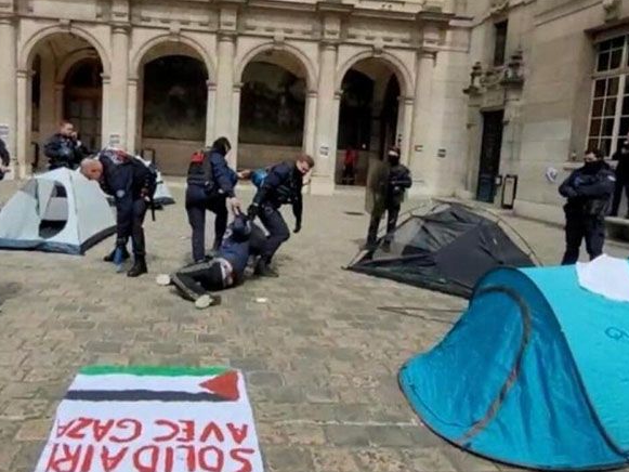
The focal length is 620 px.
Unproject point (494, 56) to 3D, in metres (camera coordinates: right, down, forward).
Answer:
(6.46, -6.43, 22.03)

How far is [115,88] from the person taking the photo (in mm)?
21990

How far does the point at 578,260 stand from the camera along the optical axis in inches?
377

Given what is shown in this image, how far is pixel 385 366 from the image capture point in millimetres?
5155

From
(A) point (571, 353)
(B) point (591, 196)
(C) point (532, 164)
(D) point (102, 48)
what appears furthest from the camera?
(D) point (102, 48)

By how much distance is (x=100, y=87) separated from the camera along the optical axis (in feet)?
91.0

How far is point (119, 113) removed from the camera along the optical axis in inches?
875

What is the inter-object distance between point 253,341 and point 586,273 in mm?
2947

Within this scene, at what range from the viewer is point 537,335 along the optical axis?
364cm

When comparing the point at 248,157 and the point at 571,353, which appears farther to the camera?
the point at 248,157

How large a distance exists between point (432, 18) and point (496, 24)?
245 cm

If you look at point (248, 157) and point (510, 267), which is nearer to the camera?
point (510, 267)

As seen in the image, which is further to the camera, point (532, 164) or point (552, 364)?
point (532, 164)

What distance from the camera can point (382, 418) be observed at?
4.13 metres

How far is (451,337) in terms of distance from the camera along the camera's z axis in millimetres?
4490

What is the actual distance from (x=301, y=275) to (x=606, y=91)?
10.8 metres

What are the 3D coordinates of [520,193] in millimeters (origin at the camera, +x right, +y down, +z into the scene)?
(6228, -1293, 18533)

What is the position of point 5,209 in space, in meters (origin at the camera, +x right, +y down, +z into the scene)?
(-4.68, -0.40, 9.48)

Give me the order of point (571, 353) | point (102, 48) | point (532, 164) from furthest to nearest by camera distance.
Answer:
point (102, 48) > point (532, 164) > point (571, 353)

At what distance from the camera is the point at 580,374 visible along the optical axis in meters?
3.41

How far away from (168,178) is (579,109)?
52.2ft

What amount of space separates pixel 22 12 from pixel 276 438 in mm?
21965

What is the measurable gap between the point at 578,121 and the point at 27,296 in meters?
14.0
